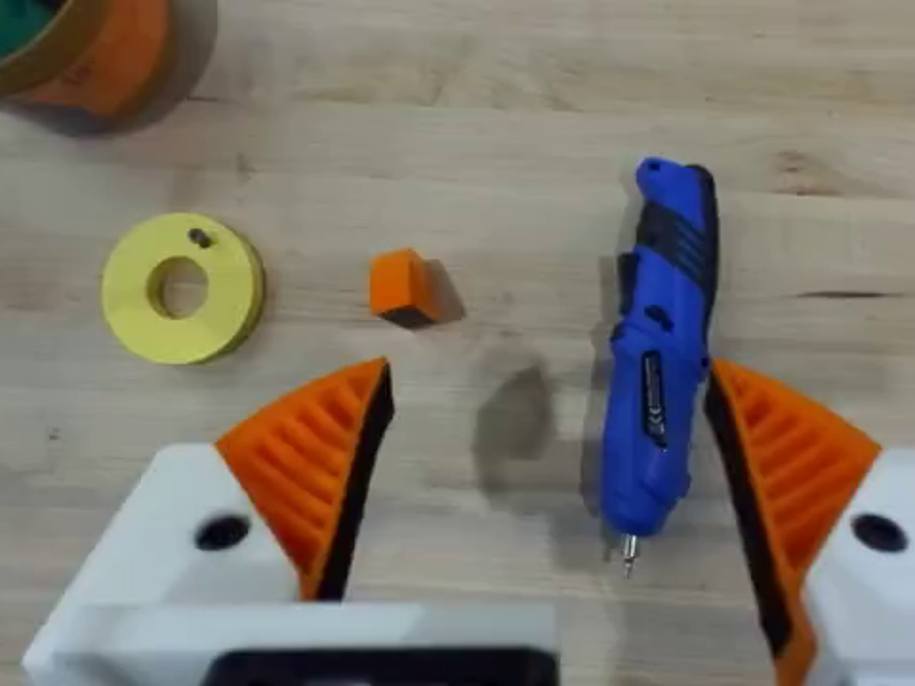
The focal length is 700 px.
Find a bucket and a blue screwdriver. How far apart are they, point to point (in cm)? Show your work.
Bucket: pixel (88, 69), depth ≈ 37.1 cm
Blue screwdriver: pixel (668, 267), depth ≈ 38.1 cm
Gap in the image plane ≈ 32.9 cm
Depth gap = 38.1 - 37.1 = 1.0 cm
Distance = √(gap in the image plane² + depth gap²) = √(32.9² + 1.0²) = 32.9 cm
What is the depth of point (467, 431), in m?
0.416
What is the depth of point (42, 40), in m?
0.335
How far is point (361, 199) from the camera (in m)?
0.429
